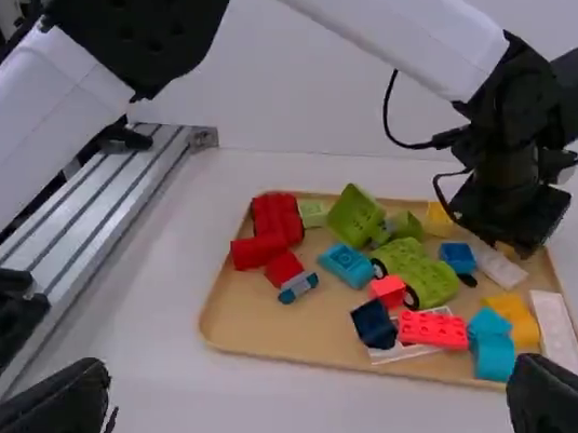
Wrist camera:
depth of the long white brick seen at column 560, row 333	40cm.
larger camera distance the knobbly red brick seen at column 431, row 328 or the point at column 310, row 237	The point at column 310, row 237.
depth to the point at column 488, row 310	40cm.
